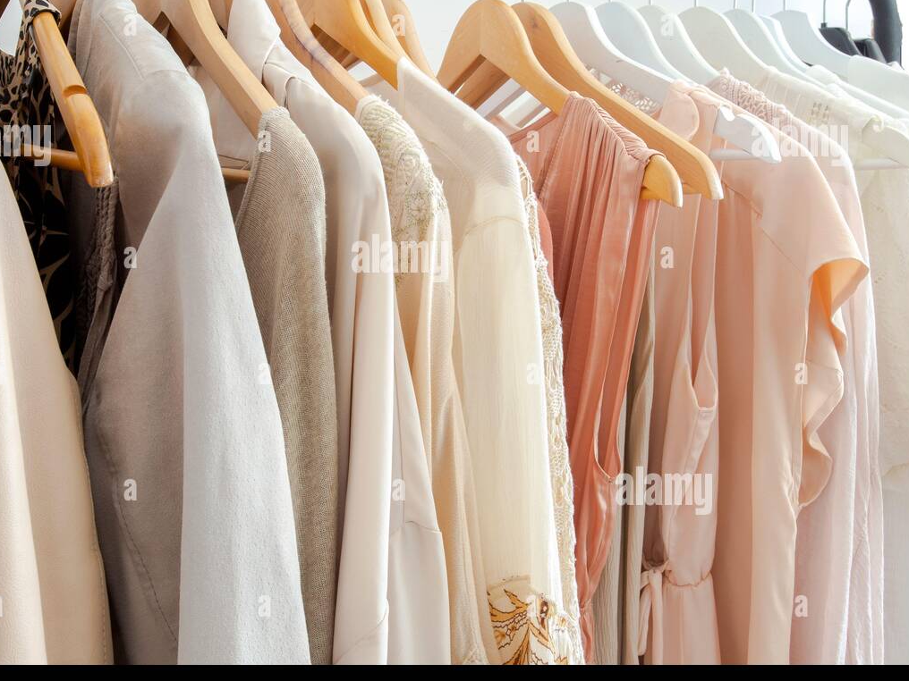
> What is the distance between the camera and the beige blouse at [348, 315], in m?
0.818 meters or so.
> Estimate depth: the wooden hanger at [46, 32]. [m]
0.826 meters, roughly.
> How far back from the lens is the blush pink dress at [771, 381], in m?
Close to 1.024 meters.
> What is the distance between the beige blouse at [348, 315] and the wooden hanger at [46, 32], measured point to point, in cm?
Around 26.1 centimeters, point to point.
